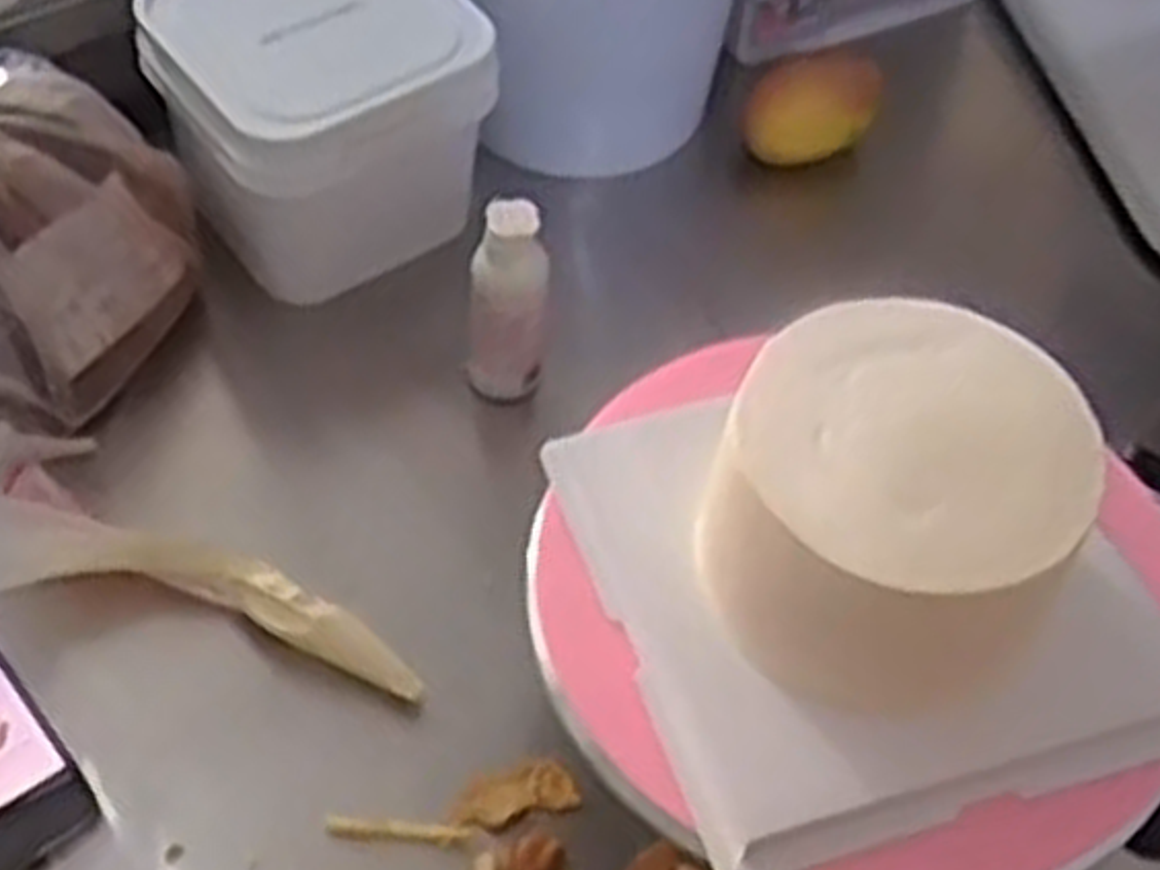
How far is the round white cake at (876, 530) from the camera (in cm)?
65.2
